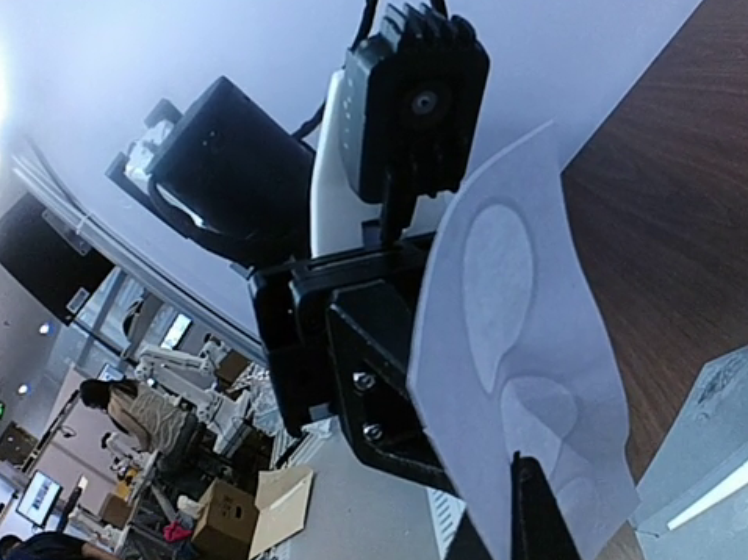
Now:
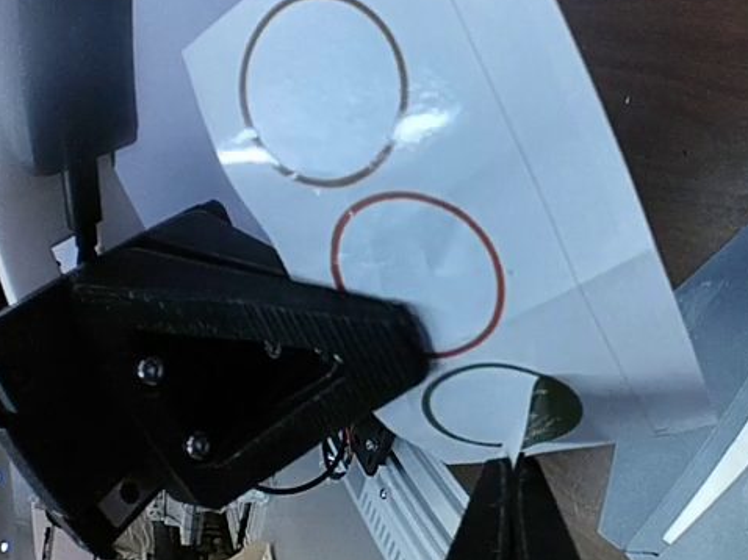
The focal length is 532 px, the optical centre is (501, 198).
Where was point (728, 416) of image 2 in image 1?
[744, 448]
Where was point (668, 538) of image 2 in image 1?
[671, 525]
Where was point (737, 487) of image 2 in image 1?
[732, 497]
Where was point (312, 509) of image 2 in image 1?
hidden
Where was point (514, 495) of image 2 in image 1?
on the gripper
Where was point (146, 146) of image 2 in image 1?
hidden
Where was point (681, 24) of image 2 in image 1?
out of view
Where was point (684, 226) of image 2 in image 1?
out of view
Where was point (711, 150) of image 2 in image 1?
out of view
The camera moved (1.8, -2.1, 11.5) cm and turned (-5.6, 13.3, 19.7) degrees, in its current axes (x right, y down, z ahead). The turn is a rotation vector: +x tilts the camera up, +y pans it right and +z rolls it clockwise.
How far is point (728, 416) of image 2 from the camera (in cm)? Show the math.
In image 1: (744, 448)
Lens distortion: too large to triangulate
Estimated depth ≈ 21.3 cm
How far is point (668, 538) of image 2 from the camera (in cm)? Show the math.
In image 1: (671, 525)
Lens distortion: too large to triangulate
Estimated depth ≈ 21.1 cm
